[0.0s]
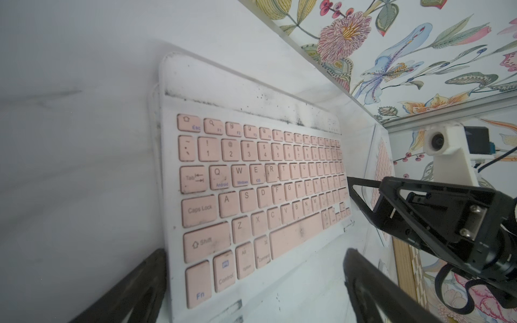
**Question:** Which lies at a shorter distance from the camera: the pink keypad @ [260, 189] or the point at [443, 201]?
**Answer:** the pink keypad @ [260, 189]

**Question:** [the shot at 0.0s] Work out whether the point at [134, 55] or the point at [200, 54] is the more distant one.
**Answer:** the point at [200, 54]

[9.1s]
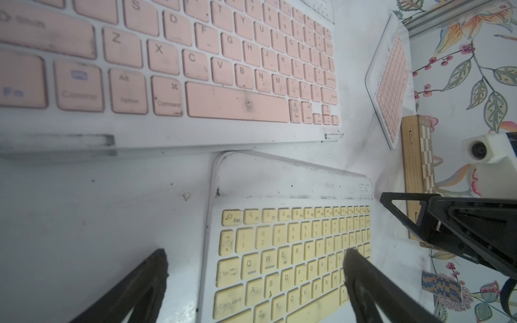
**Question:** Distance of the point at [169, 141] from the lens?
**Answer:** 0.092m

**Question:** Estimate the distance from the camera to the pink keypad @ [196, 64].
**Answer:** 0.099m

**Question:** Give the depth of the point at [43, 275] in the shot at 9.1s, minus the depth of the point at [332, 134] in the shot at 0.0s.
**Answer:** -0.195m

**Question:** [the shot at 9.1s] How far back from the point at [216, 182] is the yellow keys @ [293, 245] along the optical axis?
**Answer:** 0.038m

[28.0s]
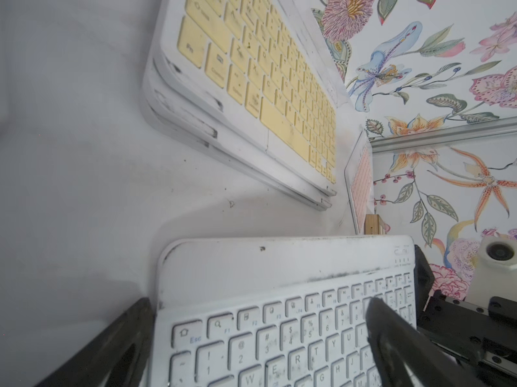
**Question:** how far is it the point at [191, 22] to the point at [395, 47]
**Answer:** 0.465m

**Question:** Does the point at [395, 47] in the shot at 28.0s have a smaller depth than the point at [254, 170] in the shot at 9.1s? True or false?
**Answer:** false

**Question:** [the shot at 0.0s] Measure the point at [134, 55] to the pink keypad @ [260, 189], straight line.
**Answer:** 0.113m

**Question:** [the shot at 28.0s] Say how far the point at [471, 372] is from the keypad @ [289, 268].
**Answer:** 0.230m

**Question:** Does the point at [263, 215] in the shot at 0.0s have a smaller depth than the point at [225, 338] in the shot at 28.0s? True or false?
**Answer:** false

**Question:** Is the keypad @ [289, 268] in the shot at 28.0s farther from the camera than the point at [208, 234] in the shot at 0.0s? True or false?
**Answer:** true

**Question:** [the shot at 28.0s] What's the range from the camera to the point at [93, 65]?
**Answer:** 0.085m

